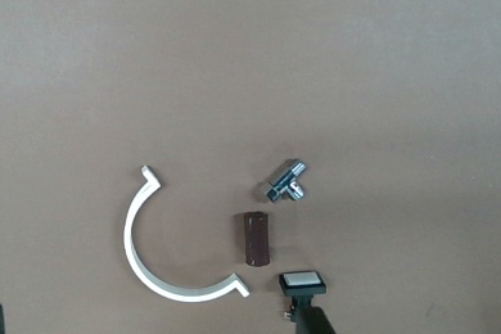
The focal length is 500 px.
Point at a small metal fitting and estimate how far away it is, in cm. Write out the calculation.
Pixel: (284, 185)
Edges: (272, 201), (306, 167)
Size in pixels = sqrt((306 - 272)**2 + (201 - 167)**2) = 48 px
Actual size ~ 5.8 cm
Distance from the camera = focal length * actual size / size in pixels = 500 * 5.8 / 48 = 60.4 cm
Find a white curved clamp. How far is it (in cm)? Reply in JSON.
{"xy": [181, 294], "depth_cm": 60.6}
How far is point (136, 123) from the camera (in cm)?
59.5
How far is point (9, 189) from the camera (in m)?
0.599
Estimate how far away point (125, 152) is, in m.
0.599
